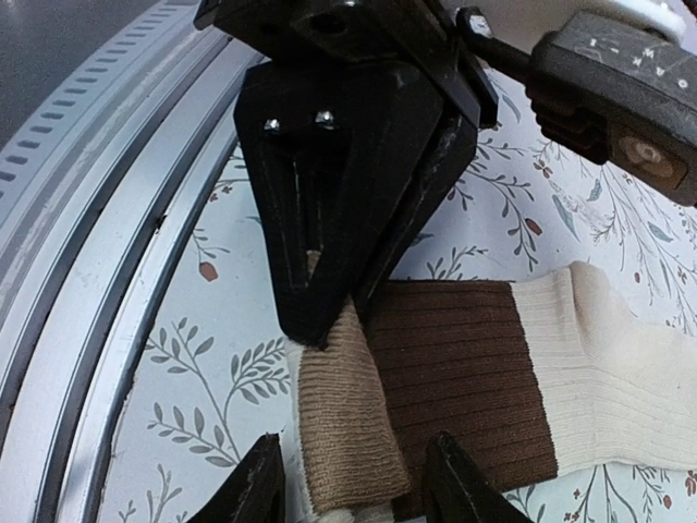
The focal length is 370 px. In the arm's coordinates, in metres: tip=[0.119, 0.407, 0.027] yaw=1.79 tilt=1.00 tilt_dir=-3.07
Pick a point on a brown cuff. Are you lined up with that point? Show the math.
Brown cuff: at (447, 340)
Where the gripper would land, going straight down: (355, 449)
Offset right in the picture ≈ 0.036 m
Offset up in the picture ≈ 0.037 m
Picture right, in the arm's axes = (cos(yaw), sin(yaw)) = (cos(1.79), sin(1.79)) = (-0.217, 0.976)
Picture up, in the arm's axes = (-sin(yaw), cos(yaw)) = (-0.976, -0.217)
Move = offset right × picture right + offset up × picture up = 0.036 × (-0.217, 0.976) + 0.037 × (-0.976, -0.217) = (-0.044, 0.027) m
New position = tip + move = (0.119, 0.407) + (-0.044, 0.027) = (0.075, 0.434) m
Distance to move = √((-0.044)² + 0.027²) = 0.052 m
Lined up (within 0.02 m)? 0.052 ≥ 0.02, so no
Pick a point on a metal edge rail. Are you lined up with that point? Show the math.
Metal edge rail: at (54, 389)
Where the gripper would land, going straight down: (355, 449)
Offset right in the picture ≈ -0.101 m
Offset up in the picture ≈ 0.009 m
Picture right, in the arm's axes = (cos(yaw), sin(yaw)) = (cos(1.79), sin(1.79)) = (-0.217, 0.976)
Picture up, in the arm's axes = (-sin(yaw), cos(yaw)) = (-0.976, -0.217)
Move = offset right × picture right + offset up × picture up = -0.101 × (-0.217, 0.976) + 0.009 × (-0.976, -0.217) = (0.013, -0.101) m
New position = tip + move = (0.119, 0.407) + (0.013, -0.101) = (0.132, 0.306) m
Distance to move = √(0.013² + (-0.101)²) = 0.102 m
Lined up (within 0.02 m)? 0.102 ≥ 0.02, so no
